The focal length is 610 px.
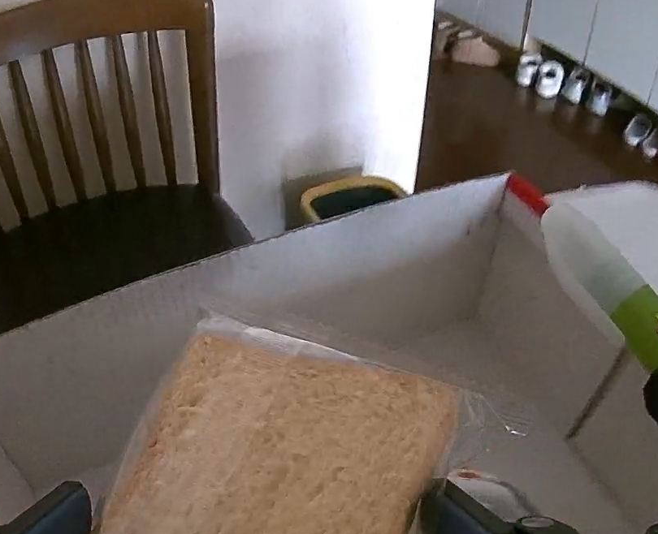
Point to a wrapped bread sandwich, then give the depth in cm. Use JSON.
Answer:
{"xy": [287, 494], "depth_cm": 13.0}

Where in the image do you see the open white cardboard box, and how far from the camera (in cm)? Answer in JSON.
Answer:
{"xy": [344, 257], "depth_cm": 27.7}

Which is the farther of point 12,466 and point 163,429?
point 12,466

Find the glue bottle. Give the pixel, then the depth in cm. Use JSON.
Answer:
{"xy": [612, 282], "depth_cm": 18.3}

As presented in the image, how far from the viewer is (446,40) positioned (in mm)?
2529

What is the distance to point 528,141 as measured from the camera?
2088 millimetres

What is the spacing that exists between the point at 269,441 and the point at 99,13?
0.853m

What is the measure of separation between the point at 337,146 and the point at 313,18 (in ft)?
1.012

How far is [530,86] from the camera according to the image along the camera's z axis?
240.7cm

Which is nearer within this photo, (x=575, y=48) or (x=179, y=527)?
(x=179, y=527)

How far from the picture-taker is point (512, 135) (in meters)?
2.108

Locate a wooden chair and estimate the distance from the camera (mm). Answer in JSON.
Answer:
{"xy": [92, 129], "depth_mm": 930}

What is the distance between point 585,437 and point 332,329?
149 millimetres

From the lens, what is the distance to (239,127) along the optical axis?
1.117 m

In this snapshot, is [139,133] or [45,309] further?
[139,133]

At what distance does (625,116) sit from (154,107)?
77.65 inches

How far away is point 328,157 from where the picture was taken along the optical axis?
1.281 meters

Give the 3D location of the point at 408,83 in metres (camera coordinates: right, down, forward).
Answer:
(0.176, -0.395, 1.262)

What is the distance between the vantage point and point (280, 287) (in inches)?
10.48

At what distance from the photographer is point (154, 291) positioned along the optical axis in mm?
231

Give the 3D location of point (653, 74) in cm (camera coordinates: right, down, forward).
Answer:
(119.0, -72.4, 190.5)

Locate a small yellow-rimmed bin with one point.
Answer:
[351, 197]
